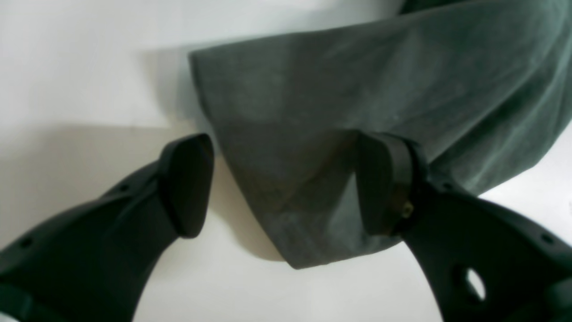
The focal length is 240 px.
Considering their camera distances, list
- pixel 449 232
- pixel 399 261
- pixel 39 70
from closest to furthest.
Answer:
pixel 449 232 → pixel 39 70 → pixel 399 261

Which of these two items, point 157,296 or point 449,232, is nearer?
point 449,232

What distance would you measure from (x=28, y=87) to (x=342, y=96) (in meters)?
0.135

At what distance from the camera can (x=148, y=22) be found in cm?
11.0

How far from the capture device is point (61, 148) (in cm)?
10.7

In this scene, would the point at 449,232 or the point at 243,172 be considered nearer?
the point at 449,232

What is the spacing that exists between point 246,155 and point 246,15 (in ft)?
0.240

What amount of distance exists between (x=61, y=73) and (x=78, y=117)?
0.019 metres

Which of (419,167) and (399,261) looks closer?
(419,167)

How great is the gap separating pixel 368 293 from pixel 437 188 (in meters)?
0.115

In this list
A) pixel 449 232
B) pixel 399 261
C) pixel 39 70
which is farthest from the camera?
pixel 399 261

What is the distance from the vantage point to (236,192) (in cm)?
12.7

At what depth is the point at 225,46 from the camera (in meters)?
0.113

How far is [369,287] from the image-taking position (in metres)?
0.156

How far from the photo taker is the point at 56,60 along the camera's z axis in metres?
0.103

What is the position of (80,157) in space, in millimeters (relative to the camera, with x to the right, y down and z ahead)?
(-96, -3, 109)

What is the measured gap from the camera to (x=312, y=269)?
0.480 feet

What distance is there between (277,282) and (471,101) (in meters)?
0.141

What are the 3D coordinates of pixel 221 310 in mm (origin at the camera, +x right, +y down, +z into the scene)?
(-38, 82, 134)

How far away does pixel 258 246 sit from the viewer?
136mm

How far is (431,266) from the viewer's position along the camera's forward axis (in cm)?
7.4

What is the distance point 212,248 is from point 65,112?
9.3 centimetres

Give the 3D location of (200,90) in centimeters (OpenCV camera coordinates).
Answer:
(-4.2, -3.4, 11.3)
